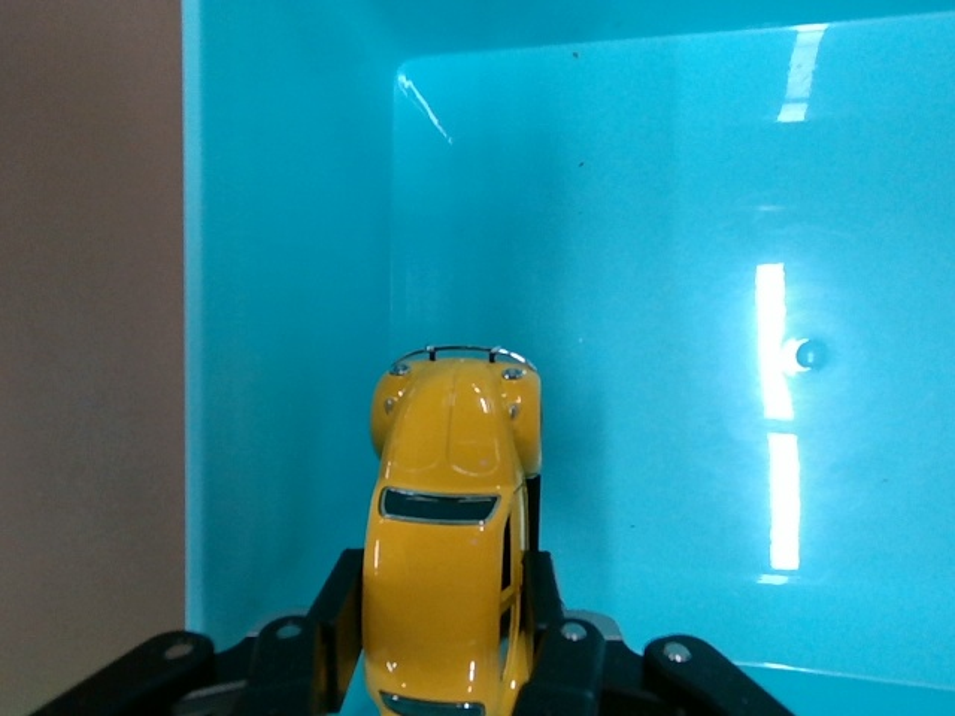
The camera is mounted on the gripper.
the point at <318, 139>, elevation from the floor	4.8 centimeters
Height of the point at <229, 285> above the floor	9.0 centimeters
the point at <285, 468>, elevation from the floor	6.9 centimeters
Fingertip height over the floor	5.8 centimeters
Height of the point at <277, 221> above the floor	7.0 centimeters
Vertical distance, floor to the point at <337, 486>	4.0 centimeters
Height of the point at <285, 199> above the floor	6.6 centimeters
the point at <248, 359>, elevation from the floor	8.4 centimeters
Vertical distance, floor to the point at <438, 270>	0.0 centimeters
